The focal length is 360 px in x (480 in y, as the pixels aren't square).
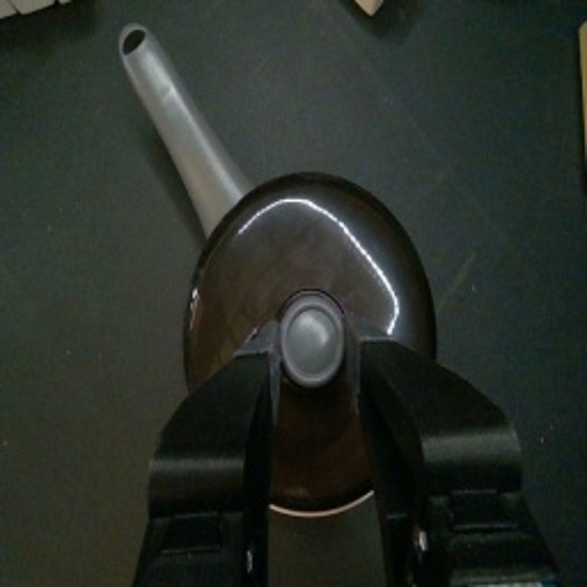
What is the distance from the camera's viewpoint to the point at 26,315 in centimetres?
19.4

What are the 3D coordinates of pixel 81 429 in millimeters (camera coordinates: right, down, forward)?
(-111, 53, 187)

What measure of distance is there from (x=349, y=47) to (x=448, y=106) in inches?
2.38

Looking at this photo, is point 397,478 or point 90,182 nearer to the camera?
point 397,478

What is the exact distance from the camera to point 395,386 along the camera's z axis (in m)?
0.089

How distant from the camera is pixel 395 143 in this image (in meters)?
0.196

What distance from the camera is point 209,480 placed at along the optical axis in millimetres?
71

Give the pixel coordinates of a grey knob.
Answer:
(310, 340)

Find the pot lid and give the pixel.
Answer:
(299, 248)

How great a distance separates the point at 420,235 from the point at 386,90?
6.4 centimetres

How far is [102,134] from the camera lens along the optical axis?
7.99 inches

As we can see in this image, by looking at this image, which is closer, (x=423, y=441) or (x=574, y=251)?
(x=423, y=441)

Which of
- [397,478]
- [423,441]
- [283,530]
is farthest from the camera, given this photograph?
[283,530]

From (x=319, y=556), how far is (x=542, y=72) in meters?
0.228

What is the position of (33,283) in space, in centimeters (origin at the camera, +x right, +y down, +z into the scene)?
(-14.2, -0.5, 19.6)

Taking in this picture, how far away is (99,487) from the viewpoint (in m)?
0.184

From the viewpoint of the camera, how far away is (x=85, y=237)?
0.647 feet

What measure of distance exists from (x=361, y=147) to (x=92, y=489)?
0.642 ft

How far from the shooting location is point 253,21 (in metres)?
0.206
